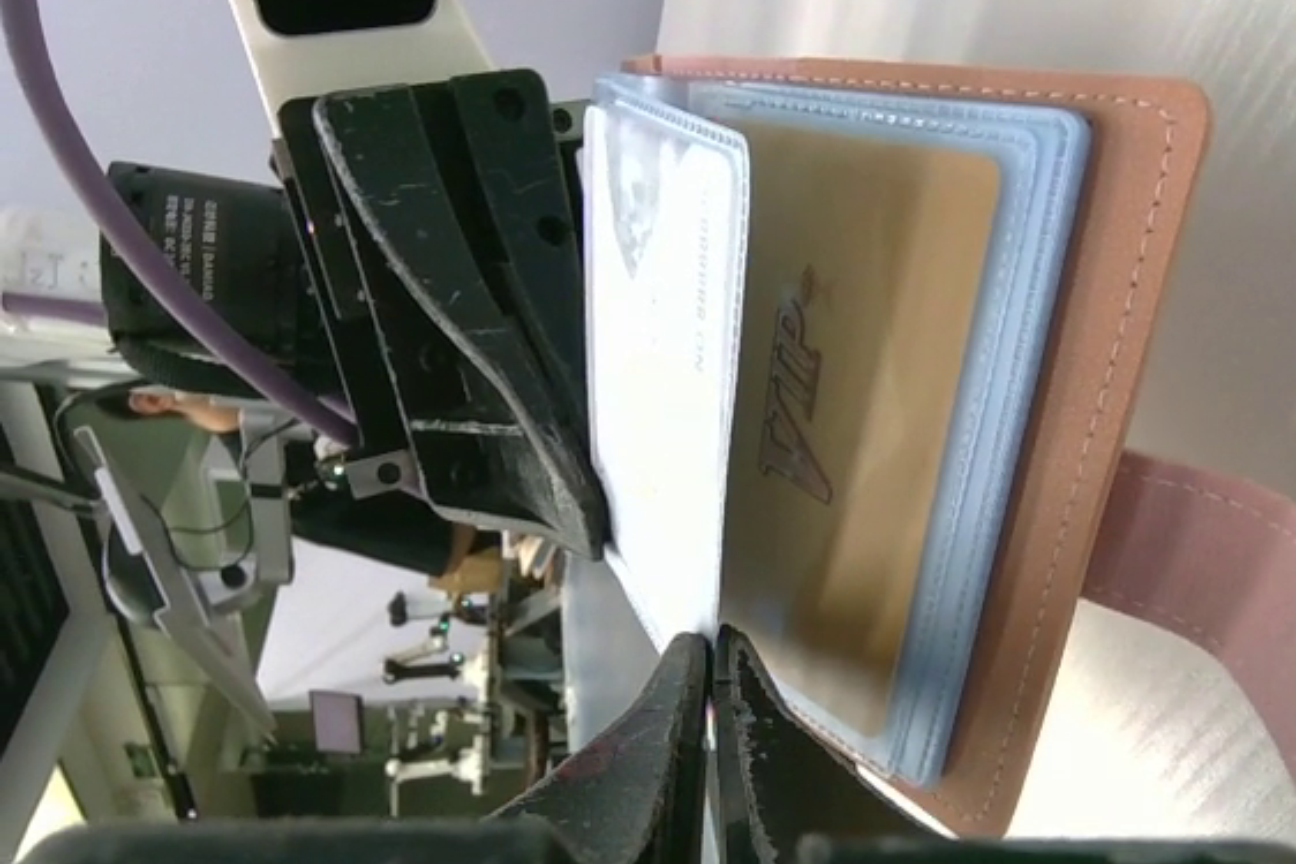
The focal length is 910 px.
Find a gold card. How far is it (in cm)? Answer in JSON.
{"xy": [868, 231], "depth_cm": 12.6}
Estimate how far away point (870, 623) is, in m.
0.14
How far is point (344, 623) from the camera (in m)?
3.55
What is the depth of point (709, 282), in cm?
12.2
